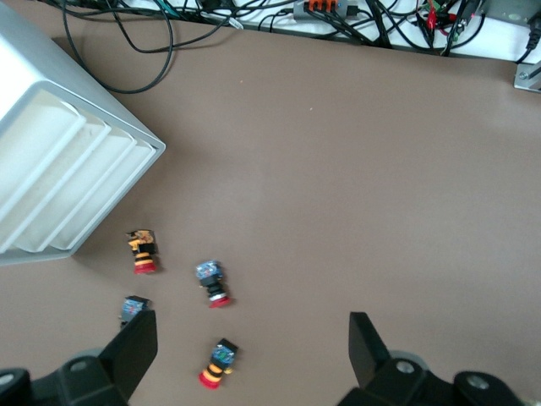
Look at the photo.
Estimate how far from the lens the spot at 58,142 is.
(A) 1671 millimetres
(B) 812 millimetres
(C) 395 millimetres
(C)
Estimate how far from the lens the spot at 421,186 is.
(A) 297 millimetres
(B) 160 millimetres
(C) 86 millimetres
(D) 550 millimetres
(D)
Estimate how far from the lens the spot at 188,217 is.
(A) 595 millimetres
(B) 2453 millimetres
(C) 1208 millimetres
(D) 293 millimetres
(A)
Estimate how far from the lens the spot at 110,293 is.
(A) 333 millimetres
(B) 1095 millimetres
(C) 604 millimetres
(C)
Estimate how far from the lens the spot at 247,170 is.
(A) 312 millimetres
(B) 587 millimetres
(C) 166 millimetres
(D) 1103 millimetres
(B)
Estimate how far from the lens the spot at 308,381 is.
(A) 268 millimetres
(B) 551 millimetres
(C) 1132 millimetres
(B)
